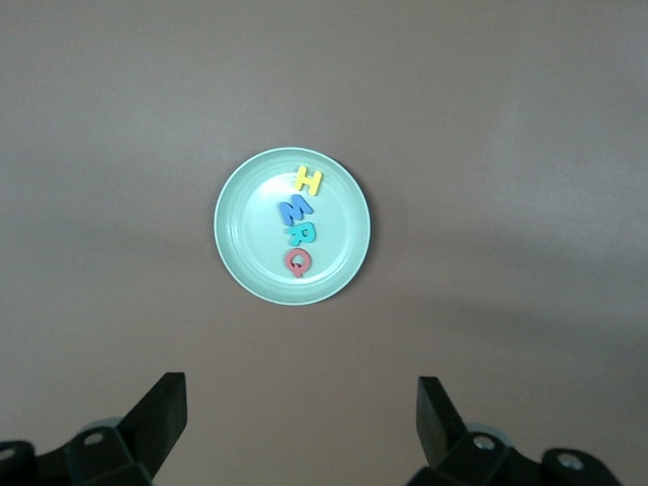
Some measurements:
Input: From the tips of the fingers, how far forward along the approach axis is the green plate @ column 238, row 238? (in cm) Reply in plain English.
Output: The green plate @ column 238, row 238 lies ahead of the gripper tips, along the gripper axis, by 35.8 cm.
Input: How should the TCP move vertically in its camera image, up or down, to point straight at the green plate @ column 238, row 238? Reply in plain English.
Output: From the wrist cam's viewpoint, getting the tool on the green plate @ column 238, row 238 means going up.
Input: Relative to the gripper, how far over to the left or right is the green plate @ column 238, row 238? (in cm) Reply in plain English.
Output: The TCP must translate sideways to align with the green plate @ column 238, row 238, by 10.7 cm left.
